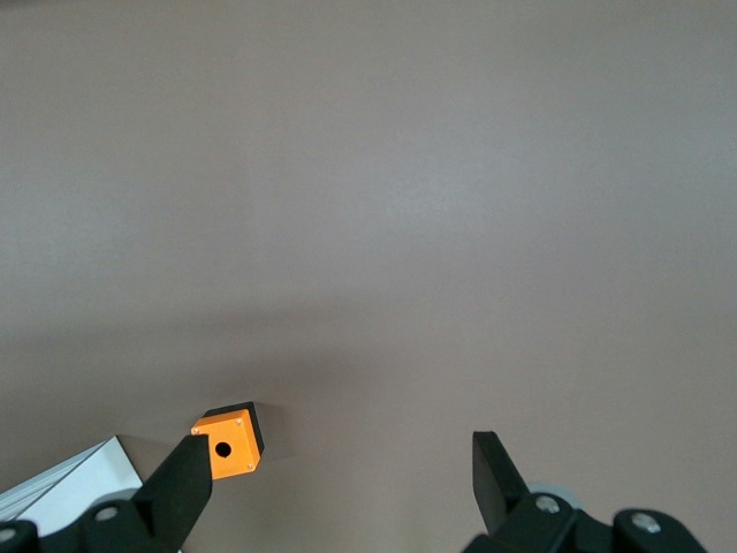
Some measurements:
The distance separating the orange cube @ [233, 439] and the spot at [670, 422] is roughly 65 centimeters.
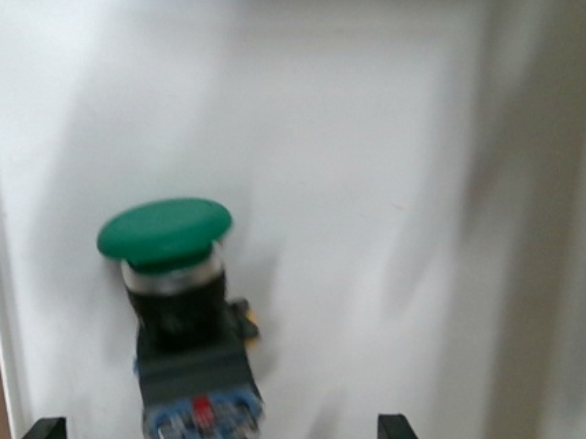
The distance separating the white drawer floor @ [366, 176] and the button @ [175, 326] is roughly 8 centimeters.
